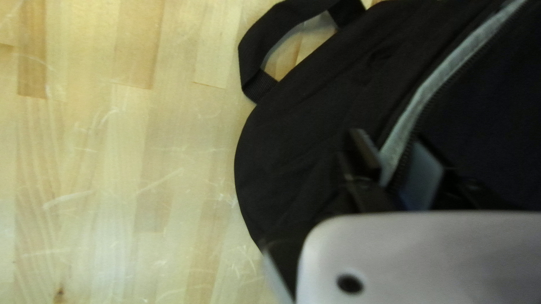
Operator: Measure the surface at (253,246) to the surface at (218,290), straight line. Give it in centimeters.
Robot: 6.2 centimeters
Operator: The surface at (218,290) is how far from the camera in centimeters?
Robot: 31.6 centimeters
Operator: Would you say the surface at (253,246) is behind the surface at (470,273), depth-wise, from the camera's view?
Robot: yes
